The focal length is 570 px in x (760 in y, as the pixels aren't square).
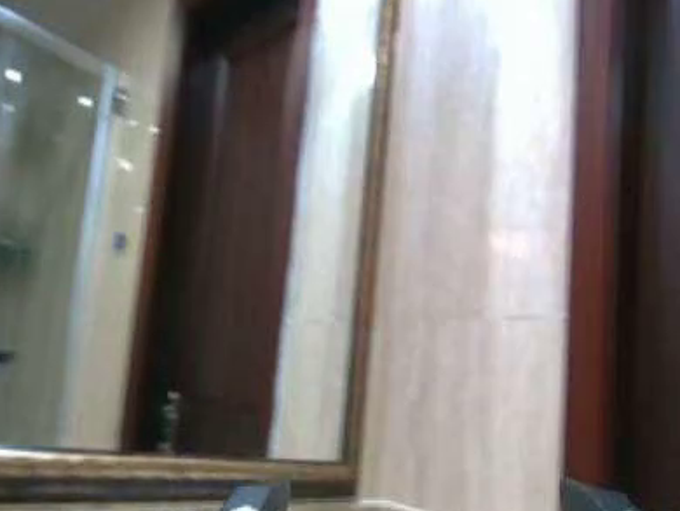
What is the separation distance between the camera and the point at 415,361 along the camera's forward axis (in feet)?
3.417

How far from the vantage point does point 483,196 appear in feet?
3.336

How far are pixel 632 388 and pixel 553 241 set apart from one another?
0.216 meters

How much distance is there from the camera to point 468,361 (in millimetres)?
967

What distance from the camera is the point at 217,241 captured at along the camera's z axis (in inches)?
67.38

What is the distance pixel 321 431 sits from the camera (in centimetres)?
116.2

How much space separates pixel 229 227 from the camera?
1.684m

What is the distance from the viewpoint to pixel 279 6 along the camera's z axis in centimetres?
170.8

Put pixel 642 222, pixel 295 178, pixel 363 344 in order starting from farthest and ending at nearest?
pixel 295 178 → pixel 363 344 → pixel 642 222

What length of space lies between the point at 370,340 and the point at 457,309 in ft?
0.617

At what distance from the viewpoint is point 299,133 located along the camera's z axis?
1373 mm

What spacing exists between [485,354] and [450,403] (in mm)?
91

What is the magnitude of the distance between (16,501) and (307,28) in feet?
3.340

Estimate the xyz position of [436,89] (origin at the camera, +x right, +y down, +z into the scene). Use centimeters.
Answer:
(19.6, -24.9, 113.7)

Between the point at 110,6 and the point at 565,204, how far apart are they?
194.8cm

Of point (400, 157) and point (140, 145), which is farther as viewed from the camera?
point (140, 145)

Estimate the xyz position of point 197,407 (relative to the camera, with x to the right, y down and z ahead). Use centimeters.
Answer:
(-38.6, 31.4, 158.4)

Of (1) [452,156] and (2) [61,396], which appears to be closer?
(1) [452,156]

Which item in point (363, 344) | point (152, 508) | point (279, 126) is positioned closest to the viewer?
point (152, 508)

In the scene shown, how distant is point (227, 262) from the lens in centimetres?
165.9

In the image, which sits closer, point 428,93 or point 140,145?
point 428,93

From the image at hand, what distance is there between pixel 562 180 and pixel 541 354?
0.731 ft

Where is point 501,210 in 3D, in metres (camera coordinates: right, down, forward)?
(0.287, -0.061, 0.986)
